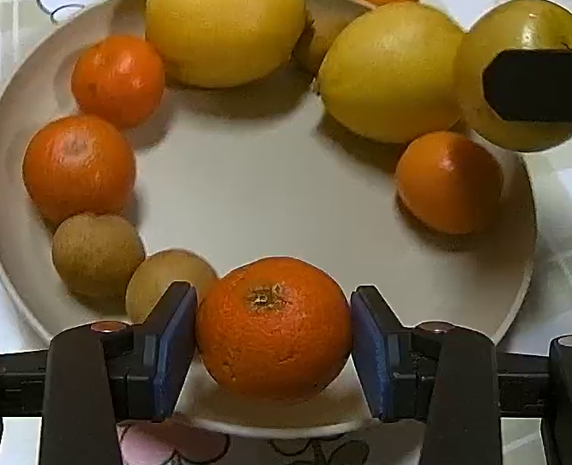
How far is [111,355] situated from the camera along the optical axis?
10.6 centimetres

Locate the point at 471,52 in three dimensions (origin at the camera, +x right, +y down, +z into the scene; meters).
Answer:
(0.054, -0.051, 0.175)

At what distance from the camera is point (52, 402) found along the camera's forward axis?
0.266ft

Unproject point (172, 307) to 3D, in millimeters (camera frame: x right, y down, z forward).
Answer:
(-23, 16, 133)

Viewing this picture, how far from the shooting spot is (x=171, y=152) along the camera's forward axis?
0.782 feet

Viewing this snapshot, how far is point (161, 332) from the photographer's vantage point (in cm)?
11.9

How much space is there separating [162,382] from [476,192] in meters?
0.149

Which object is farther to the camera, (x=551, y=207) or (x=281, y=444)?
(x=551, y=207)

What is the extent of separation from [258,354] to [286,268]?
21 mm

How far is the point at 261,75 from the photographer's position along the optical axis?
244 mm

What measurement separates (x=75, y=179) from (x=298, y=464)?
0.112m

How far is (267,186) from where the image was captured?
0.239 meters

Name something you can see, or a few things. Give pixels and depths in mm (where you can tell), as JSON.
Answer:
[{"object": "mandarin", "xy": [273, 330], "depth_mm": 135}, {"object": "beige plate", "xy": [76, 313]}]

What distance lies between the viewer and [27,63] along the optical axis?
21.9cm

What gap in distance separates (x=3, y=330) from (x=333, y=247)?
118 mm

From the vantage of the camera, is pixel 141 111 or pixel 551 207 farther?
pixel 551 207

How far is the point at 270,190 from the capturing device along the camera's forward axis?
0.238m

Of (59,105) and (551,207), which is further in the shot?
(551,207)
